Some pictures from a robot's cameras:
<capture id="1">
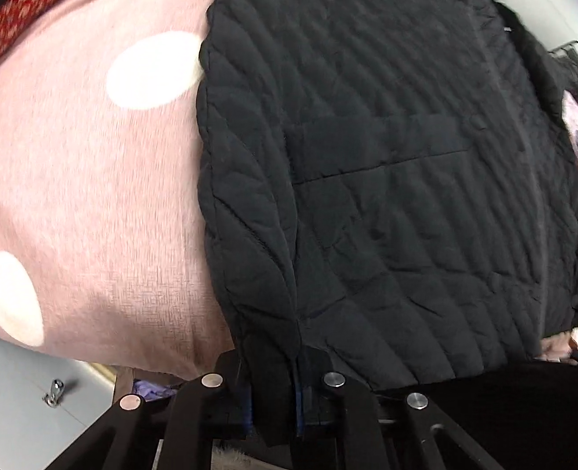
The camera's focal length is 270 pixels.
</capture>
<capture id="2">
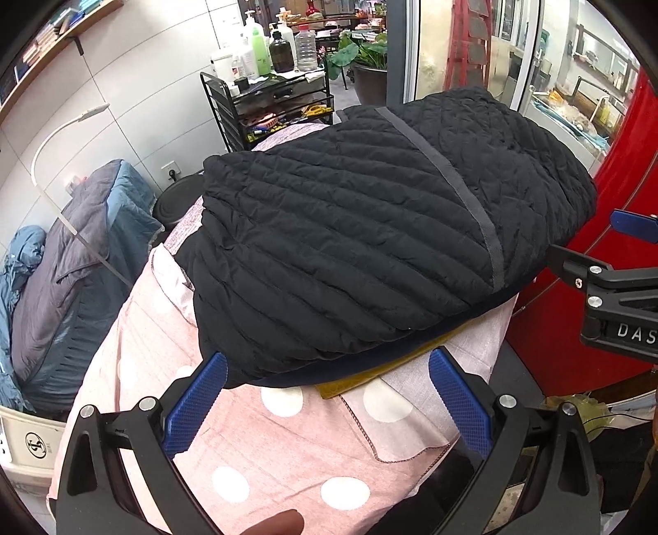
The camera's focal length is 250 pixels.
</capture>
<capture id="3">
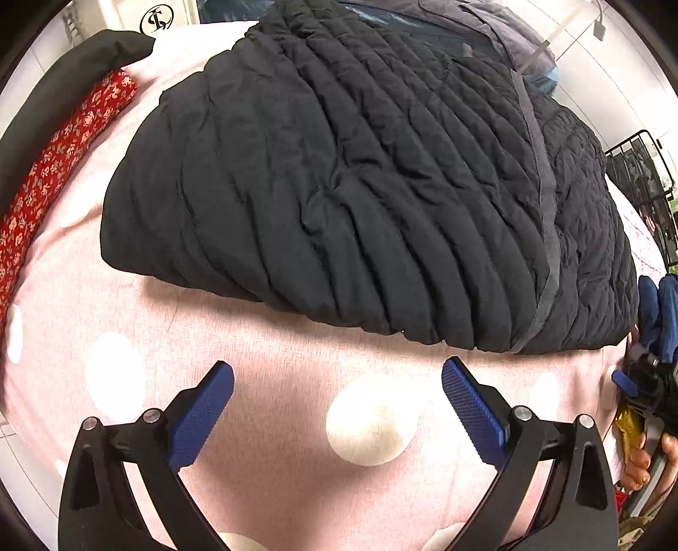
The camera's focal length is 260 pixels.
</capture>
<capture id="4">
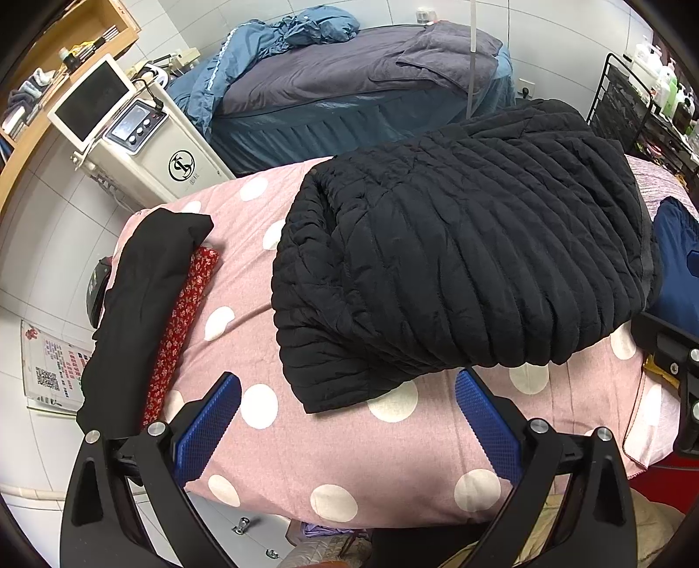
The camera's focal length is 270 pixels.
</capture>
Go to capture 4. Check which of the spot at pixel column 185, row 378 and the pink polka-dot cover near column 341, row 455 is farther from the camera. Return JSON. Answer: {"estimate": "spot at pixel column 185, row 378"}
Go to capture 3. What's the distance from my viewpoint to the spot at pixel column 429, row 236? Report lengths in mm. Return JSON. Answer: {"estimate_mm": 154}
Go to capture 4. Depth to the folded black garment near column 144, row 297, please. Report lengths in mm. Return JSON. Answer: {"estimate_mm": 410}
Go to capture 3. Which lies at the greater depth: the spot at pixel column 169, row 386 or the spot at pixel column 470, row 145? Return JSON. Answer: {"estimate": "spot at pixel column 169, row 386"}
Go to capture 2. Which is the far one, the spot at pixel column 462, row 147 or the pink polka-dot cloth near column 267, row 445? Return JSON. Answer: {"estimate": "pink polka-dot cloth near column 267, row 445"}
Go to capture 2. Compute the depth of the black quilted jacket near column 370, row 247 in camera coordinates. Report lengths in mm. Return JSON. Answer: {"estimate_mm": 190}
